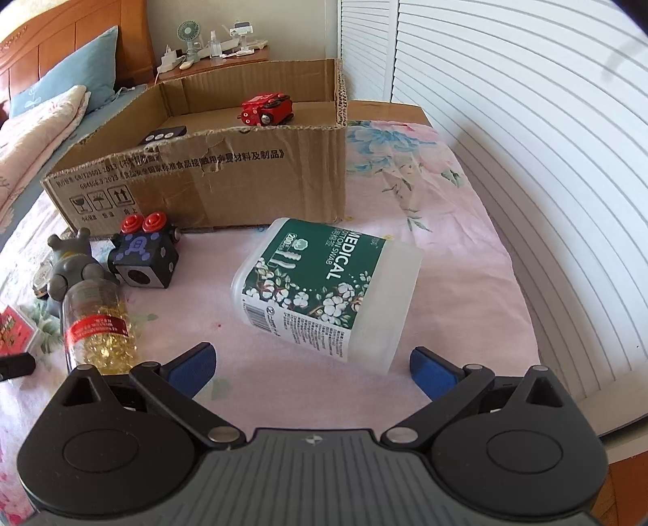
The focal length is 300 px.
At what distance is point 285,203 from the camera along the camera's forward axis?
7.69 inches

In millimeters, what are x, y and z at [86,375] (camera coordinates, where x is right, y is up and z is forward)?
(-69, -30, 69)

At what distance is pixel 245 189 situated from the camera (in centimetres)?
18.6

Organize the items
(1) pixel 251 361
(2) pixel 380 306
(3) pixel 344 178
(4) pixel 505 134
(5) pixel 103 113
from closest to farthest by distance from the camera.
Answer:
(2) pixel 380 306 < (1) pixel 251 361 < (3) pixel 344 178 < (4) pixel 505 134 < (5) pixel 103 113

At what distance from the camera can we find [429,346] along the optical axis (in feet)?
0.502

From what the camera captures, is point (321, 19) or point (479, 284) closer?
point (479, 284)

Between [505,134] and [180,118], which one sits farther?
[180,118]

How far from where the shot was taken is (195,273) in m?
0.195

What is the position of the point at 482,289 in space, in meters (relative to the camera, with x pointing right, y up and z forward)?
(0.107, -0.008, 0.170)

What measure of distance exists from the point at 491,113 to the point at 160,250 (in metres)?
0.434

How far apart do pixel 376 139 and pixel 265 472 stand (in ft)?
1.038

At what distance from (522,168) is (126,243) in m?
0.426

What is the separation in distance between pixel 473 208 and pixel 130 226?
268 millimetres

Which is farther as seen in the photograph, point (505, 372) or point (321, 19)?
point (321, 19)

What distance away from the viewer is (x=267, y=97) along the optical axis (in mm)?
288

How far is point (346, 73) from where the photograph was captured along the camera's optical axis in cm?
112.5

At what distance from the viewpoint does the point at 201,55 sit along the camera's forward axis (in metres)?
0.973

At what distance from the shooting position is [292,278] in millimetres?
137

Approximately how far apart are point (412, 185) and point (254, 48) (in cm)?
121.3

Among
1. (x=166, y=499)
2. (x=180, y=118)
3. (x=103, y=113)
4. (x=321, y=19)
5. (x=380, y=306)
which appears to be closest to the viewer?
(x=166, y=499)

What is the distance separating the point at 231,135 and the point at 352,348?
13.1 centimetres

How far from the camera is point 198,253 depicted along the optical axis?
206 millimetres

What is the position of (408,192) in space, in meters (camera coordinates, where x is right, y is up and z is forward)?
(0.078, 0.069, 0.233)
